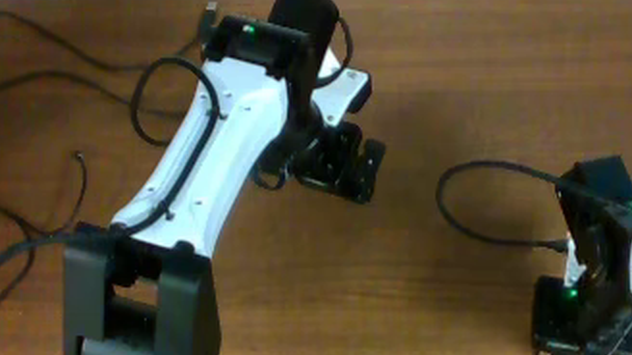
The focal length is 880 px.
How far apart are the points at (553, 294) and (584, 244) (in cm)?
14.2
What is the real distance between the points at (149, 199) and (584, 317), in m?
0.394
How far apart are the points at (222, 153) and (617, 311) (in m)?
0.353
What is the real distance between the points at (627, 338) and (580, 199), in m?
0.145
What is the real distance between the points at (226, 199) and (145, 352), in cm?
12.0
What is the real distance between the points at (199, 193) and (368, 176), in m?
0.283
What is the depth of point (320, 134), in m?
0.808
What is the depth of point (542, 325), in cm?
79.9
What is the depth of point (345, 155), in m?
0.829
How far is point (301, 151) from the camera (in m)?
0.804
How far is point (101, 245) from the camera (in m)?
0.553
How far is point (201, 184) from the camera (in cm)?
59.0
